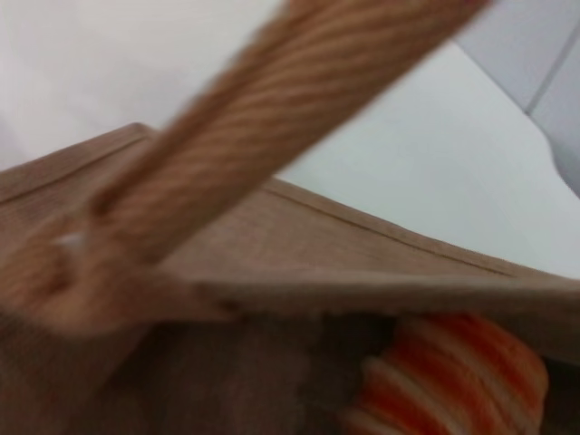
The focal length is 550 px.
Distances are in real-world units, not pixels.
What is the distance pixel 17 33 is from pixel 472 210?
0.335 meters

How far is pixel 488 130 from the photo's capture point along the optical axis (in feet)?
1.419

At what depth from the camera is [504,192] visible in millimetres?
382

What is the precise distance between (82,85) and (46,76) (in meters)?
0.023

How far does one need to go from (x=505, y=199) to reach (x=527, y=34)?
0.549ft

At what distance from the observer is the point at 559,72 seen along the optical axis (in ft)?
1.419

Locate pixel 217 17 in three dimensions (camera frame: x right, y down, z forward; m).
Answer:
(-0.066, -0.170, 0.468)

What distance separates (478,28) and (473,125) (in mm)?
131

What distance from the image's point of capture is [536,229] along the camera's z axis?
362 mm

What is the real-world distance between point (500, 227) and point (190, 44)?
0.871ft

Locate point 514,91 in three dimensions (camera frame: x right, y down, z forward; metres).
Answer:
(0.187, -0.109, 0.476)

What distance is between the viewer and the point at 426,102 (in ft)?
1.452

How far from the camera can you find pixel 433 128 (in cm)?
42.1

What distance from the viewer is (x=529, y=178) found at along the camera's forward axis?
0.399m

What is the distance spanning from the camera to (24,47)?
37.6 centimetres

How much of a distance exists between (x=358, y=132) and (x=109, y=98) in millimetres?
172

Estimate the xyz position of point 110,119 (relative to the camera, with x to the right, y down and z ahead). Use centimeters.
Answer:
(-11.7, -6.3, 34.9)

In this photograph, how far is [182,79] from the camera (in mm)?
393
